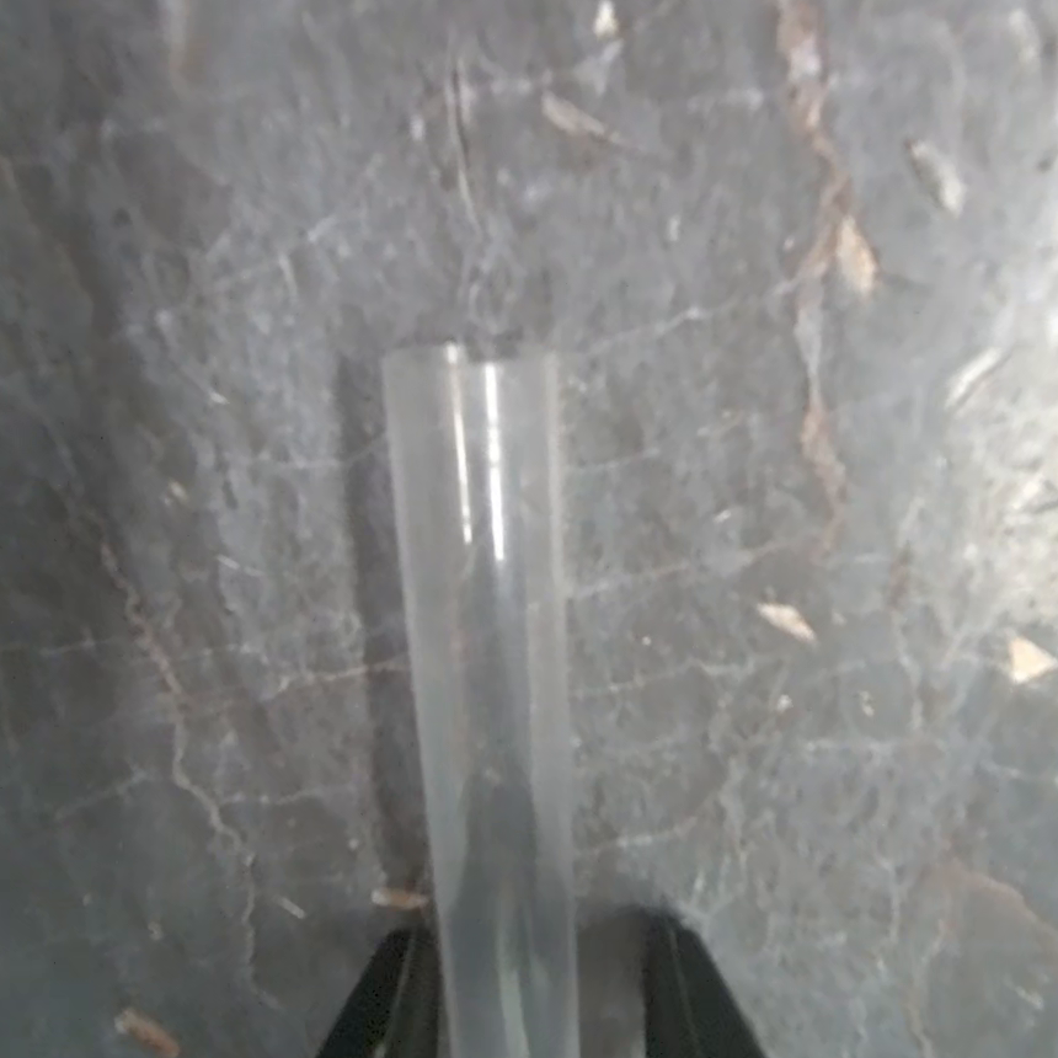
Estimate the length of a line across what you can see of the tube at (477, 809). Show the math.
Actual size: about 1.6 cm
Opposite edges: (425, 812), (571, 806)
Size in pixels = sqrt((571 - 425)^2 + (812 - 806)^2) = 146 px
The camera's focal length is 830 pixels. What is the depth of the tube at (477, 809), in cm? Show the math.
Distance = focal length * actual size / size in pixels = 830 * 1.6 / 146 = 9.1 cm
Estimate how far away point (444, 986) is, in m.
0.096
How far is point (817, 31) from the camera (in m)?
0.069
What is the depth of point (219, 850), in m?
0.095
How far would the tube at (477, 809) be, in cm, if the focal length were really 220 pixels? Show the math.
Distance = focal length * actual size / size in pixels = 220 * 1.6 / 146 = 2.4 cm
